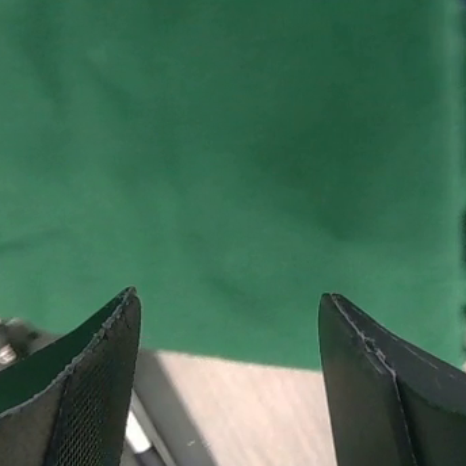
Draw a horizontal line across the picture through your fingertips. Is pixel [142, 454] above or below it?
below
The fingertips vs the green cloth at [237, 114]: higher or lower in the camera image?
lower
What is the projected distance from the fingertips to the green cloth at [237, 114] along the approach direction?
roughly 6.4 cm
